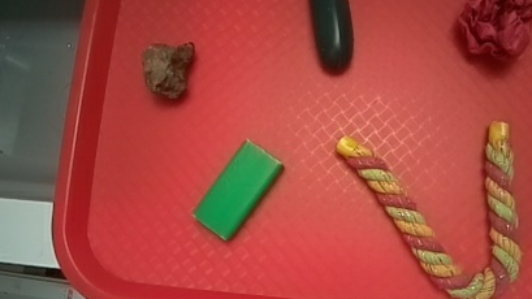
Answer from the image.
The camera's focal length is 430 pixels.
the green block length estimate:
0.060 m
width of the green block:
0.031 m
